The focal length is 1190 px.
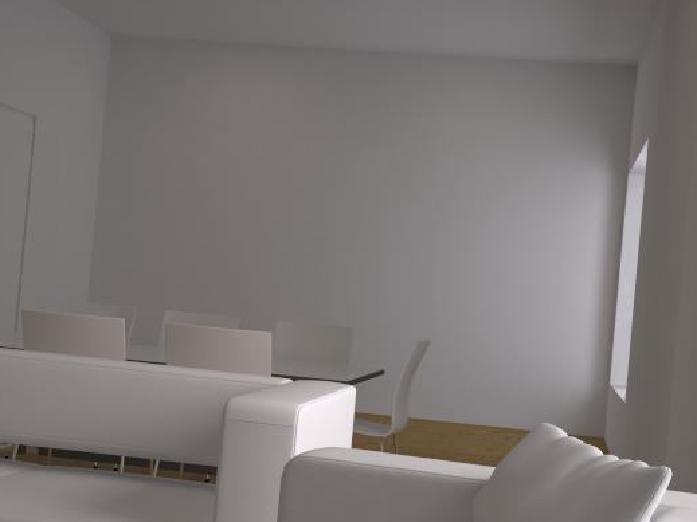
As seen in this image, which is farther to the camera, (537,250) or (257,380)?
(537,250)

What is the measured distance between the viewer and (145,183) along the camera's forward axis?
11.9 metres

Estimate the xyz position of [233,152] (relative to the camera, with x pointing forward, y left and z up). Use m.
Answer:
(11.80, 1.14, 1.07)

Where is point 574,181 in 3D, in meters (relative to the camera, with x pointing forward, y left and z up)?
(11.23, -2.13, 0.75)

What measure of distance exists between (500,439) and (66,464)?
4455mm

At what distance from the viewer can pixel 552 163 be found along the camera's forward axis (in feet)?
37.0

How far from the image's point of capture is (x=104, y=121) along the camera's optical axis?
39.5ft

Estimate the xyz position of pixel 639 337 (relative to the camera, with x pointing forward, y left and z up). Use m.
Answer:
(7.69, -1.89, -0.50)

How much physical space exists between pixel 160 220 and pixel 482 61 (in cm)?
353

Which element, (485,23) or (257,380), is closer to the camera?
(257,380)

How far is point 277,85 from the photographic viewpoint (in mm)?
11759

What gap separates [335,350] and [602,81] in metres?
5.33

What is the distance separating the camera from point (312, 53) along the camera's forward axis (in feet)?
38.4

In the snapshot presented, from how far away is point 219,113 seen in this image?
11.8 meters

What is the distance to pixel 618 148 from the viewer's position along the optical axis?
11167 mm

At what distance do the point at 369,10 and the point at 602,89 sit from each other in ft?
8.49

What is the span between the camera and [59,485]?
3.24 metres

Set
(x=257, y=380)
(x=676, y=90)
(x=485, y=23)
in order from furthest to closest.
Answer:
1. (x=485, y=23)
2. (x=676, y=90)
3. (x=257, y=380)

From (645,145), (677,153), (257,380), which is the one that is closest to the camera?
(257,380)

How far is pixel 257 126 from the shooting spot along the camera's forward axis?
11775 millimetres

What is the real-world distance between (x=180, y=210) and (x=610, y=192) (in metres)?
4.19

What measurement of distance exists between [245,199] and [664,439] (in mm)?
6832

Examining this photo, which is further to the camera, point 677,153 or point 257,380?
point 677,153
